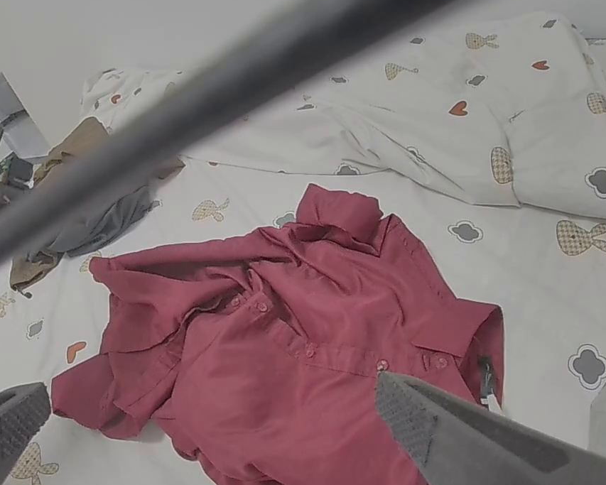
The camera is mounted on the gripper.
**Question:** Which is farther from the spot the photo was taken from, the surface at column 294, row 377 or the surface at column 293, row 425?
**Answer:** the surface at column 294, row 377

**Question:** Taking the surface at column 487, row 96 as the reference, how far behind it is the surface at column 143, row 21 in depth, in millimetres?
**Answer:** approximately 504 millimetres

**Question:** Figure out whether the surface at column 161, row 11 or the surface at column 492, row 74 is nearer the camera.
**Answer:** the surface at column 492, row 74

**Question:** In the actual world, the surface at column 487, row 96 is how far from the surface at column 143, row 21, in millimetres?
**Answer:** approximately 1223 millimetres

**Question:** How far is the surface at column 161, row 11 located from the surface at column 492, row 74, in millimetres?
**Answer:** approximately 1106 millimetres

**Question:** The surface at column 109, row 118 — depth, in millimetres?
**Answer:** approximately 1131 millimetres

